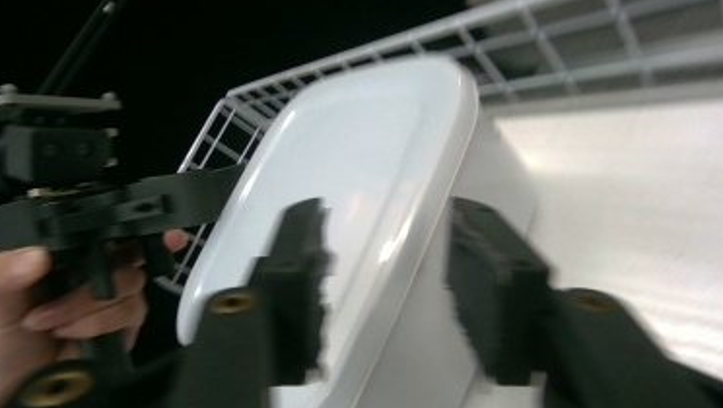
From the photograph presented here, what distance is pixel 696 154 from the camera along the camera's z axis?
5.22 inches

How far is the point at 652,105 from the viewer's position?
5.82 inches

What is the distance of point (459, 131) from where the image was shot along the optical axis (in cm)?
12.2

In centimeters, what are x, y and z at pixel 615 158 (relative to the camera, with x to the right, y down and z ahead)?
(8.9, -1.6, 14.9)

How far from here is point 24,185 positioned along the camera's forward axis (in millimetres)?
212

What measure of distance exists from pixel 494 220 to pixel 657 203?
0.256 feet

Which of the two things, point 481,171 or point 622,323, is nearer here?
point 622,323

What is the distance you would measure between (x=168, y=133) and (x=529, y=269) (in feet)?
1.868

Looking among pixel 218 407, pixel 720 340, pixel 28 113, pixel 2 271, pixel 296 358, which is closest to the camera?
pixel 218 407

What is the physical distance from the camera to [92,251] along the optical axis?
19.0 centimetres

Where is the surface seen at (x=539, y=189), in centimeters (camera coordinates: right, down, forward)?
(6.8, -0.6, 16.3)

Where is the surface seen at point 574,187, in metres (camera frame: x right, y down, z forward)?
(0.077, -0.006, 0.154)

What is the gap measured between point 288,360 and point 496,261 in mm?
40

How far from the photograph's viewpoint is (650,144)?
0.471 ft

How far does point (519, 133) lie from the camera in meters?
0.181

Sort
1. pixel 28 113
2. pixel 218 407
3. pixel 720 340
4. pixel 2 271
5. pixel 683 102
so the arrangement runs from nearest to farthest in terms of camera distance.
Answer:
pixel 218 407, pixel 720 340, pixel 683 102, pixel 2 271, pixel 28 113

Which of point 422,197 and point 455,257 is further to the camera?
point 422,197

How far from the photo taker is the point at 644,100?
151 millimetres

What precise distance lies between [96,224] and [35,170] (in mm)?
63

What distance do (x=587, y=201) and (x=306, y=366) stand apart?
0.119m

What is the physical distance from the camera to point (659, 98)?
5.80 inches

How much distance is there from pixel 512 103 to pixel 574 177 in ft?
0.164

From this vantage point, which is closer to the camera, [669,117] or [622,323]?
[622,323]
